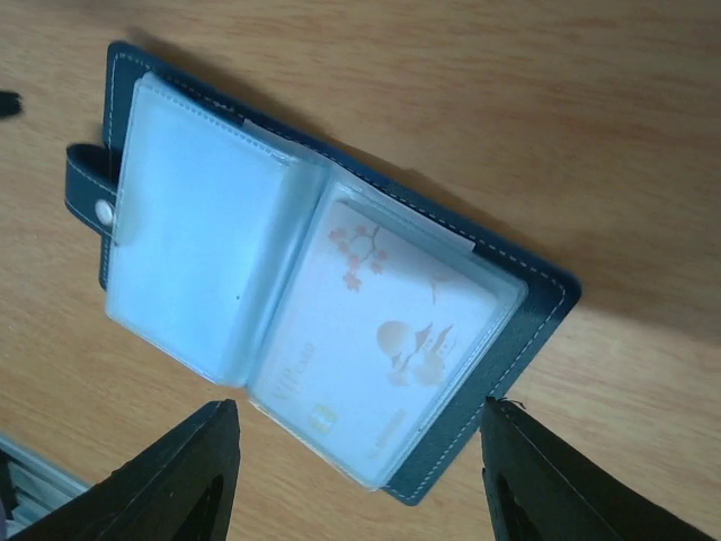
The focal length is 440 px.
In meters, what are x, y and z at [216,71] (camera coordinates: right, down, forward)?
(-0.044, -0.061, 0.136)

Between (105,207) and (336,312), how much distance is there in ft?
0.288

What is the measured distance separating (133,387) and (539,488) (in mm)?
198

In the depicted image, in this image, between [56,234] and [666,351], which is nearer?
[666,351]

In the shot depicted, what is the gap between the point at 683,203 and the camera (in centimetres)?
10.0

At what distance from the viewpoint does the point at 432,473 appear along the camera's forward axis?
0.486ft

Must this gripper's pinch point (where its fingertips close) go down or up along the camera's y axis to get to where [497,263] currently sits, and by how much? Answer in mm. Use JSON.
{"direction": "up", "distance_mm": 35}

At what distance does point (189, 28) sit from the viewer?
0.135 m

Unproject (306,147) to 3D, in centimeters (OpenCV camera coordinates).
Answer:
(-1.5, -3.5, 12.9)

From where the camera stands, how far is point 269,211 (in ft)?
0.425

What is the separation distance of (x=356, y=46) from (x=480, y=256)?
0.212 ft

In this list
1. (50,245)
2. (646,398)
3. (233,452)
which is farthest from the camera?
(50,245)

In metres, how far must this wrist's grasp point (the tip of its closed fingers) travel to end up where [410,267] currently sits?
0.046

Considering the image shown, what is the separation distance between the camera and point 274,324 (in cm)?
15.0

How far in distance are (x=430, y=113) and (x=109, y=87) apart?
10.6 cm

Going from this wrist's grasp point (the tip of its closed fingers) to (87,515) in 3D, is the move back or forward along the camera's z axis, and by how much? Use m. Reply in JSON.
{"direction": "back", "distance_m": 0.042}

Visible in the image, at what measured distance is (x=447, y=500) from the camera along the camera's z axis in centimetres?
15.8

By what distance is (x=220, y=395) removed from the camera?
18.8cm

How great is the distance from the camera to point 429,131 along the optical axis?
0.384 feet

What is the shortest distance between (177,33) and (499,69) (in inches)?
3.90

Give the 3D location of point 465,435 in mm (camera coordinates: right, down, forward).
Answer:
(34, 53, 139)

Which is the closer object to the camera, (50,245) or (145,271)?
(145,271)

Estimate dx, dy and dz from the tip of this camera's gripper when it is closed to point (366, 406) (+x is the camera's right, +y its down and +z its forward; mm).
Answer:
(2, 11, 48)

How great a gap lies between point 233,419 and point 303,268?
0.054 m

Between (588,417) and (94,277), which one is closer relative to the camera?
(588,417)

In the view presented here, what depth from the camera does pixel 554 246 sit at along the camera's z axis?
0.114 meters

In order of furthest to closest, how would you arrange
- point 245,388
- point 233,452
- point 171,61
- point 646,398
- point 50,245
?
point 50,245 > point 245,388 > point 171,61 > point 646,398 > point 233,452
